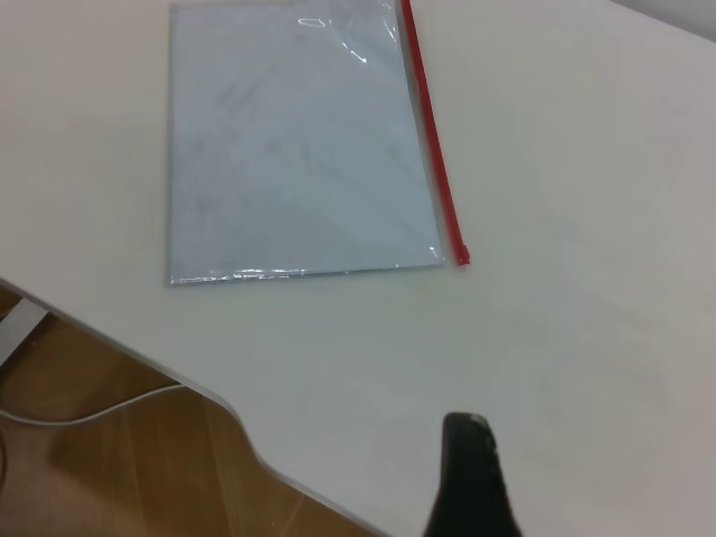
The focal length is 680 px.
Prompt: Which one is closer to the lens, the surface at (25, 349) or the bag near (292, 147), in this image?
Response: The bag near (292, 147).

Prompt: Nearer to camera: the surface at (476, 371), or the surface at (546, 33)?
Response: The surface at (476, 371).

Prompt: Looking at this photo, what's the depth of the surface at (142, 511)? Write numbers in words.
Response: One hundred twenty-six centimetres.

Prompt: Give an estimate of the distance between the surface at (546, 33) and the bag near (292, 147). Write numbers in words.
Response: Twenty-nine centimetres.

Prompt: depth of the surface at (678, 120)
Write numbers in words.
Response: Sixty-four centimetres.

